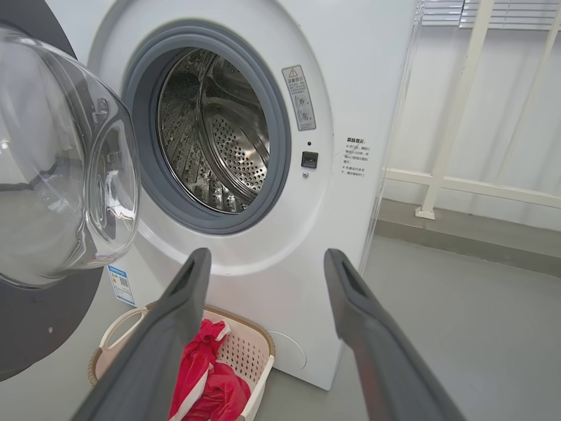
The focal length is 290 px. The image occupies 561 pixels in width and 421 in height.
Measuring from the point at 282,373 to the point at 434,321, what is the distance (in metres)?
0.478

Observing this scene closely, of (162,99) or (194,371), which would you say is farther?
(162,99)

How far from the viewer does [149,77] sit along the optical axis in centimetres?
51.1

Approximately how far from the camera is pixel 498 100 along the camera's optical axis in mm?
1195

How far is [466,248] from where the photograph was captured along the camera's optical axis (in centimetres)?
115.8

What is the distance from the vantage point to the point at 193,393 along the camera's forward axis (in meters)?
0.465

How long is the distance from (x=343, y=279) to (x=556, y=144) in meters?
1.513

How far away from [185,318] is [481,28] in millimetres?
1317

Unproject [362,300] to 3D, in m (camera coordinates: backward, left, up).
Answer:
(-0.081, -0.023, -0.025)

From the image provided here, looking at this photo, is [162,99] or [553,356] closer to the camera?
[162,99]

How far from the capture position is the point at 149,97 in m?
0.549

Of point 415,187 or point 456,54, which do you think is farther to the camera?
point 415,187

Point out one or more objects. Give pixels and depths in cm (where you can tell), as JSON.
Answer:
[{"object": "latch socket", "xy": [310, 158], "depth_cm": 43.1}, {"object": "grey gasket", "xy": [141, 145]}]

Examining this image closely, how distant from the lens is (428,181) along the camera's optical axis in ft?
4.117

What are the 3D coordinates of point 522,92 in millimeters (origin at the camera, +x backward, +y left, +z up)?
(-1155, -909, 442)

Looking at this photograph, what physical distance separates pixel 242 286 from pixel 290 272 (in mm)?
112

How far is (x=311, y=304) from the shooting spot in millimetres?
498

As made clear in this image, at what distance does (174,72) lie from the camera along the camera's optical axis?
567mm
